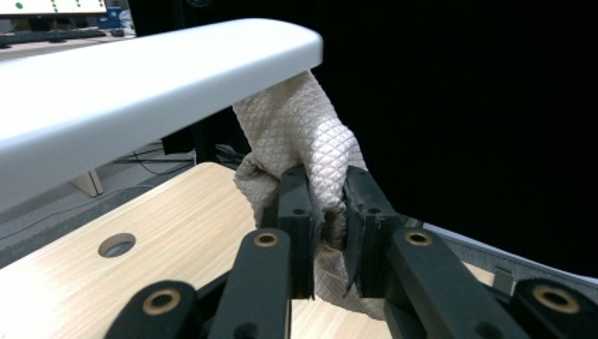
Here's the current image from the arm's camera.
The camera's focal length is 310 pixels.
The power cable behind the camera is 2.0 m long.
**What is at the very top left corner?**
It's part of a lit screen with green dots on it.

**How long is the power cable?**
2.0 m

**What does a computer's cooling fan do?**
It moves air to carry heat away from the components.

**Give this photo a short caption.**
Robot gripper holding a cloth

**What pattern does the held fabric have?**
It has a quilted, diamond-like grid pattern.

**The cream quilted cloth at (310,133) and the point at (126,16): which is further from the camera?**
the point at (126,16)

